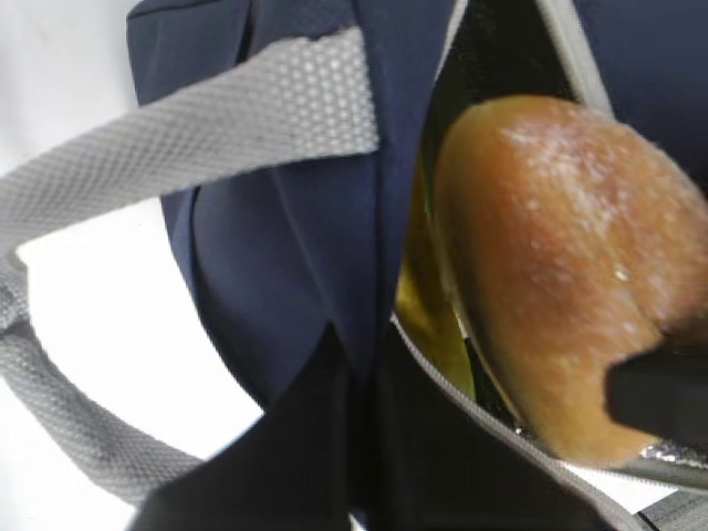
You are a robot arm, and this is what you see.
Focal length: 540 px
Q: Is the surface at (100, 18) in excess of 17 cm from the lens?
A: Yes
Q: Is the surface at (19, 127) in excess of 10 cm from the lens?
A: Yes
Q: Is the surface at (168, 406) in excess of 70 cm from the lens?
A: No
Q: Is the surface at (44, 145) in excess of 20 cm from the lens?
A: Yes
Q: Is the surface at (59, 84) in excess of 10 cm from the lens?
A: Yes
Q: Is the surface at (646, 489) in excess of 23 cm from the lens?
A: Yes
